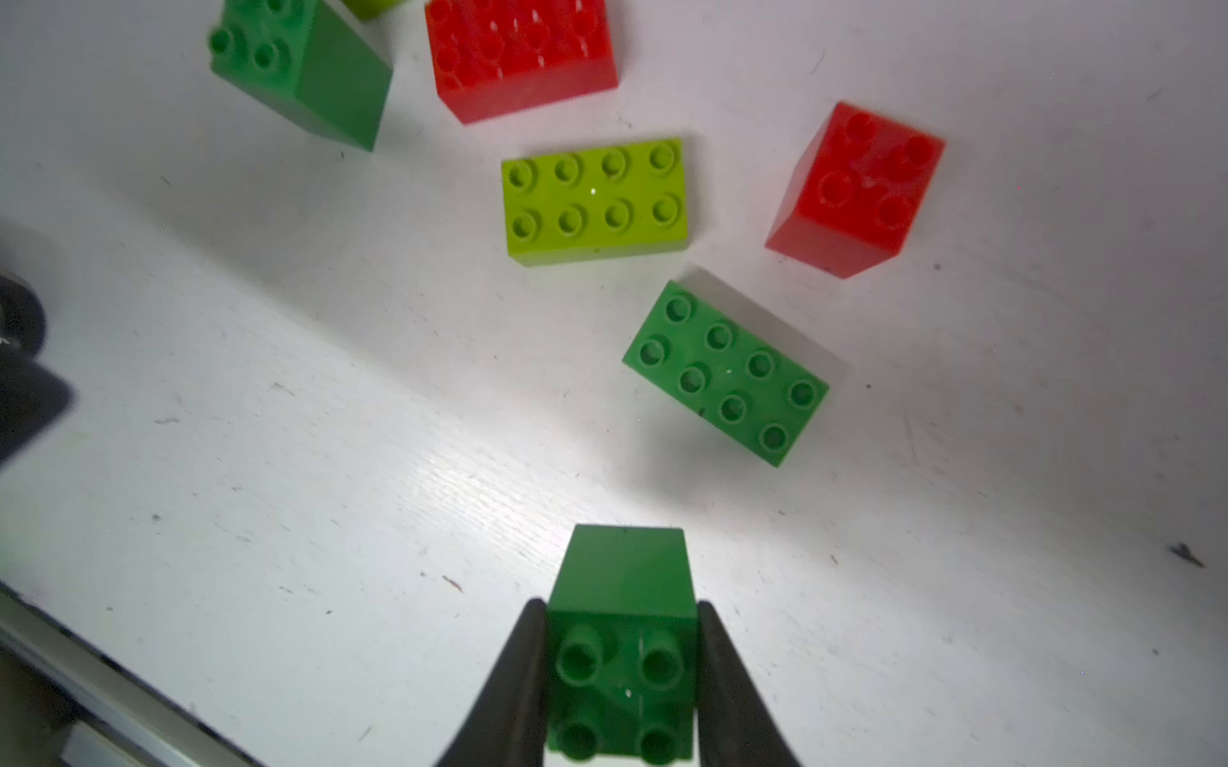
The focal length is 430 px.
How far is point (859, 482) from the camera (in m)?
0.162
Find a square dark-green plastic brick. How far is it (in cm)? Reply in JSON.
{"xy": [620, 611], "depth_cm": 8.1}
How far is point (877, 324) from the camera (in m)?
0.159
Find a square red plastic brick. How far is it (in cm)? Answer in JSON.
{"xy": [518, 54], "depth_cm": 15.0}
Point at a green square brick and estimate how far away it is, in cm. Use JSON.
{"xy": [598, 203], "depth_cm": 14.9}
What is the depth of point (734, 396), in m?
0.143
